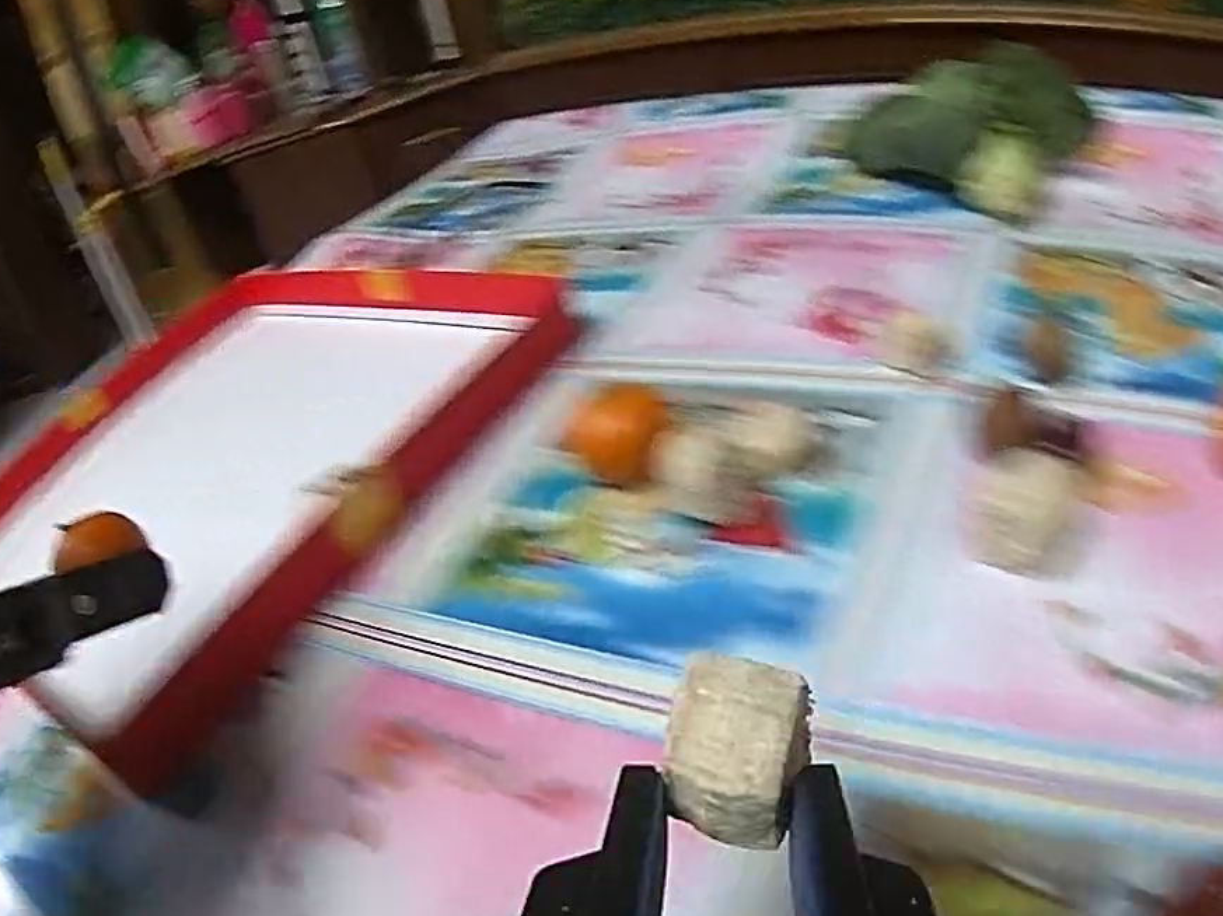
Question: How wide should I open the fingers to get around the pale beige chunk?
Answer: Around 20 mm across.

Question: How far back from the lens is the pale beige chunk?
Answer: 117 mm.

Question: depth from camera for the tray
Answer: It's about 381 mm away.

